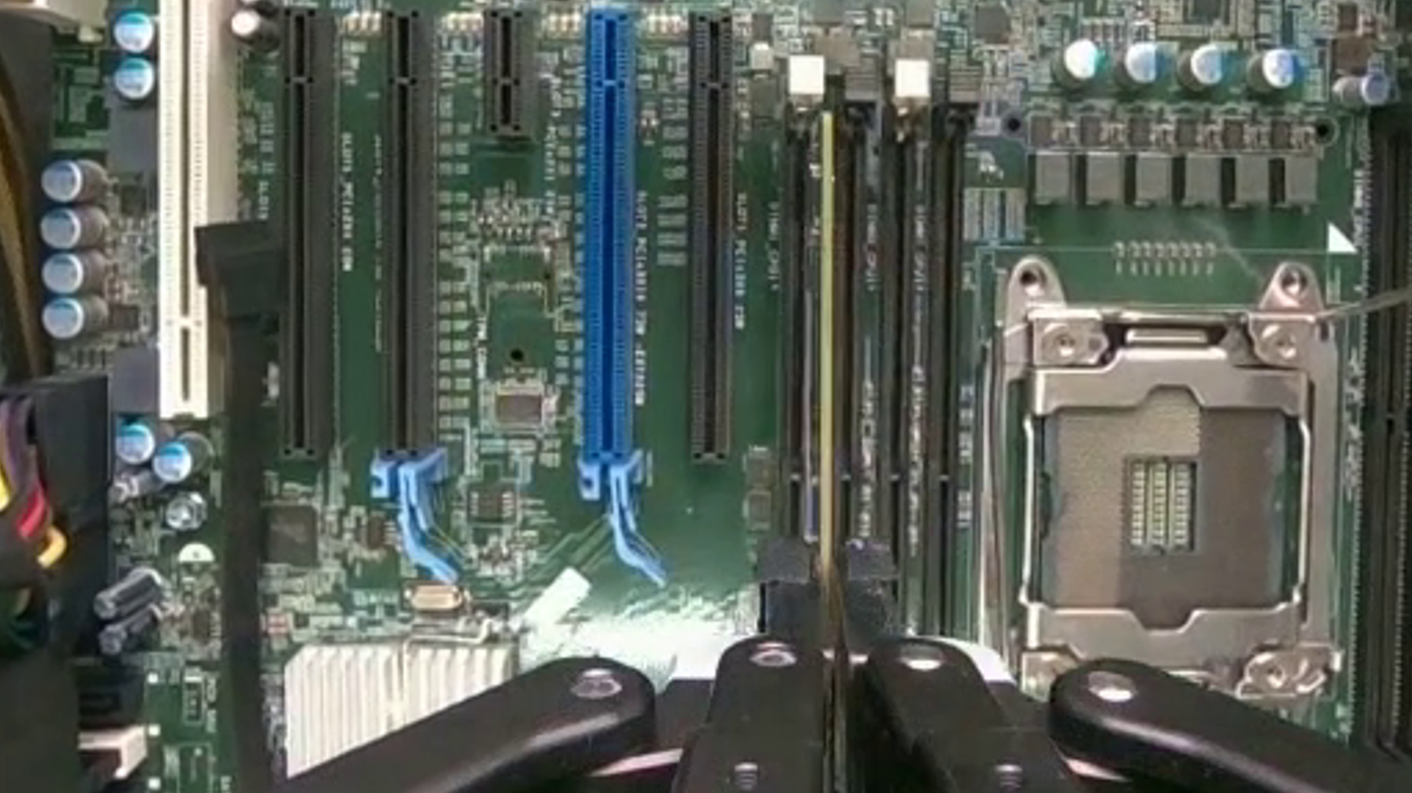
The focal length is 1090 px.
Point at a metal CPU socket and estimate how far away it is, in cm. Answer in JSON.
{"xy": [1164, 490], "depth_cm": 22.9}
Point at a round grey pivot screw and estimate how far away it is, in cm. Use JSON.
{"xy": [598, 686], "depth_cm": 10.0}
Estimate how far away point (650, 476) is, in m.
0.228
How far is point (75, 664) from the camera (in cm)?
22.3
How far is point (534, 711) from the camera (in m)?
0.095
